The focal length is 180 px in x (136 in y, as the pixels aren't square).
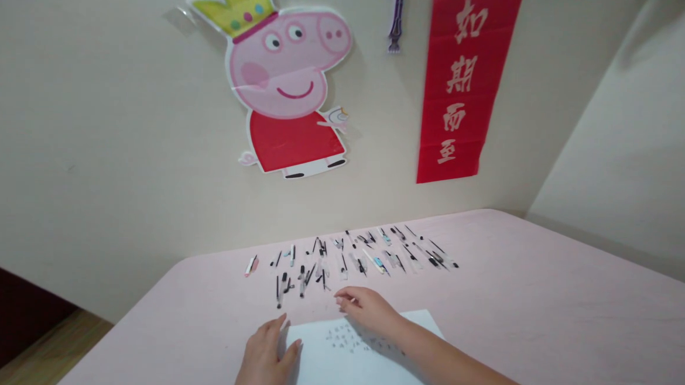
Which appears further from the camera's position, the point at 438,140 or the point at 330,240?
the point at 330,240

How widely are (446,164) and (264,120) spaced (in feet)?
1.834

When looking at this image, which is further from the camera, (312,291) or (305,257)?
(305,257)

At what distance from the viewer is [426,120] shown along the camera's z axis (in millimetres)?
538

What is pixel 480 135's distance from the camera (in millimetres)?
594

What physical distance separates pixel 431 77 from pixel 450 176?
0.369m

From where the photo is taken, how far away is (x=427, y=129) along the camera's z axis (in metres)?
0.550

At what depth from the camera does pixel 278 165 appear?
1.689 feet

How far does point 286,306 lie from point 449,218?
667mm

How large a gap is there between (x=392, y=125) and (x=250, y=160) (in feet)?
1.337

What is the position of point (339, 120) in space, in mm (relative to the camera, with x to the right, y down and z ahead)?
(-8, -242, 489)

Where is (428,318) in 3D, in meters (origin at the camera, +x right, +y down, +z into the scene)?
(0.166, 0.321, 0.340)

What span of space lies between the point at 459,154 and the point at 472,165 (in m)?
0.082

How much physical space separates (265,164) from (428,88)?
0.491 metres

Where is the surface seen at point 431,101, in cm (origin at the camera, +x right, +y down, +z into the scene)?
(23.0, -31.3, 51.5)

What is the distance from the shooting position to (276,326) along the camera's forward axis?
1.028 feet

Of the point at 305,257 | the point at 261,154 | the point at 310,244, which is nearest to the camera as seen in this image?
the point at 261,154

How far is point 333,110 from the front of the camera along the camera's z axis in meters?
0.473

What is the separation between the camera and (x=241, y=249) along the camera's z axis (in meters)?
0.644

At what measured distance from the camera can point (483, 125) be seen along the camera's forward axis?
0.576 m

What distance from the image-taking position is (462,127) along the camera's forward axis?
1.862ft

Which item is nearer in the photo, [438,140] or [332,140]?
[332,140]

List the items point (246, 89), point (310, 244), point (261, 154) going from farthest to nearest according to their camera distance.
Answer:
1. point (310, 244)
2. point (261, 154)
3. point (246, 89)
